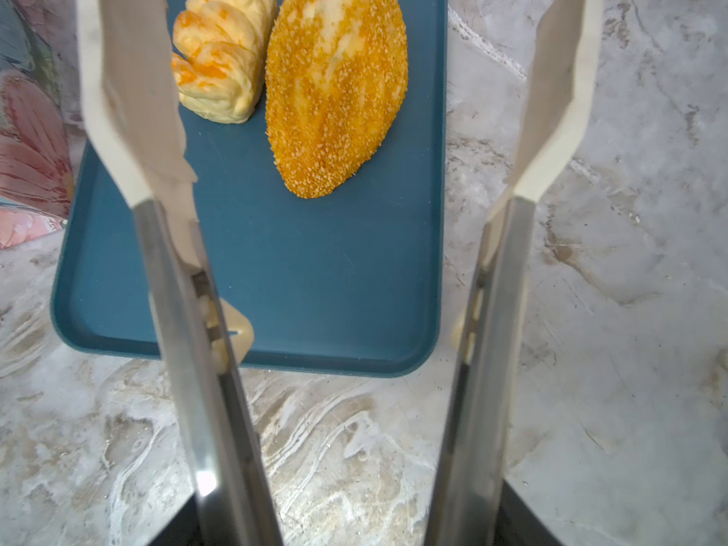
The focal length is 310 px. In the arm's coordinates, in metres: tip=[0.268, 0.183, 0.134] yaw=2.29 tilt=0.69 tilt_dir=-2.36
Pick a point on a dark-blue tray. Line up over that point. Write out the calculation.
Dark-blue tray: at (325, 283)
Where the gripper would land: (359, 389)
Gap right in the image ≈ -0.024 m
Gap up in the image ≈ 0.069 m
Image right, in the arm's axes = (cos(yaw), sin(yaw)) = (cos(2.29), sin(2.29)) = (-0.659, 0.752)
Image up, in the arm's axes = (-sin(yaw), cos(yaw)) = (-0.752, -0.659)
Move = gap right × image right + gap up × image up = -0.024 × (-0.659, 0.752) + 0.069 × (-0.752, -0.659) = (-0.036, -0.064) m
Goal = tip + move = (0.268, 0.183) + (-0.036, -0.064) = (0.232, 0.119) m
Length of the move = √((-0.036)² + (-0.064)²) = 0.073 m
Lined up before the move (within 0.02 m)? 0.073 ≥ 0.02, so no
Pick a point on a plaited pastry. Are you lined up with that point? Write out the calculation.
Plaited pastry: at (221, 62)
Where the gripper would land: (359, 389)
Gap right in the image ≈ -0.088 m
Gap up in the image ≈ 0.200 m
Image right, in the arm's axes = (cos(yaw), sin(yaw)) = (cos(2.29), sin(2.29)) = (-0.659, 0.752)
Image up, in the arm's axes = (-sin(yaw), cos(yaw)) = (-0.752, -0.659)
Move = gap right × image right + gap up × image up = -0.088 × (-0.659, 0.752) + 0.200 × (-0.752, -0.659) = (-0.092, -0.198) m
Goal = tip + move = (0.268, 0.183) + (-0.092, -0.198) = (0.176, -0.015) m
Length of the move = √((-0.092)² + (-0.198)²) = 0.218 m
Lined up (within 0.02 m)? 0.218 ≥ 0.02, so no
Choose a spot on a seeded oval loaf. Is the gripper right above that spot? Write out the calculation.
Seeded oval loaf: at (334, 94)
Where the gripper would land: (359, 389)
Gap right in the image ≈ -0.013 m
Gap up in the image ≈ 0.168 m
Image right, in the arm's axes = (cos(yaw), sin(yaw)) = (cos(2.29), sin(2.29)) = (-0.659, 0.752)
Image up, in the arm's axes = (-sin(yaw), cos(yaw)) = (-0.752, -0.659)
Move = gap right × image right + gap up × image up = -0.013 × (-0.659, 0.752) + 0.168 × (-0.752, -0.659) = (-0.118, -0.120) m
Goal = tip + move = (0.268, 0.183) + (-0.118, -0.120) = (0.150, 0.063) m
Length of the move = √((-0.118)² + (-0.120)²) = 0.168 m
Lined up (within 0.02 m)? 0.168 ≥ 0.02, so no
